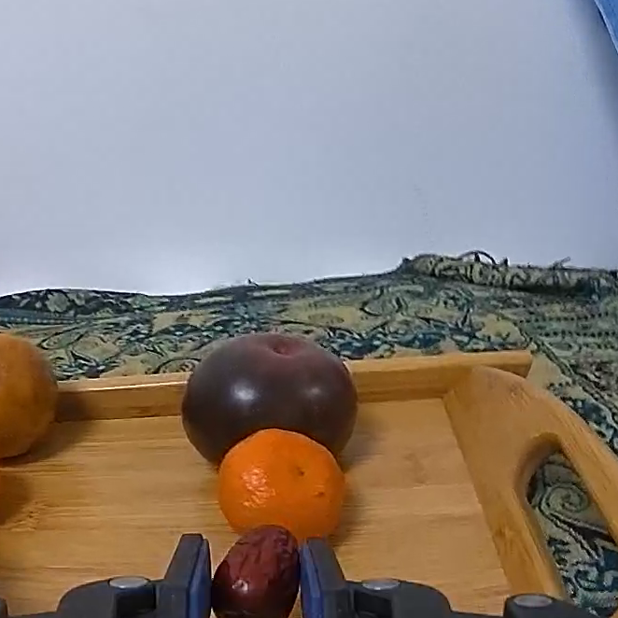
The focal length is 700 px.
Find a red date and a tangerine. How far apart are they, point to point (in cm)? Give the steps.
Red date: at (256, 581), depth: about 13.1 cm
Tangerine: at (276, 476), depth: about 21.0 cm
Gap across the image: about 1.2 cm
Depth gap = 21.0 - 13.1 = 7.9 cm
Straight-line distance = sqrt(gap across the image^2 + depth gap^2) = sqrt(1.2^2 + 7.9^2) = 8.0 cm
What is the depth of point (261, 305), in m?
0.518
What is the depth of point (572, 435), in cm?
21.1
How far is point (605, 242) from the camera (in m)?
0.650
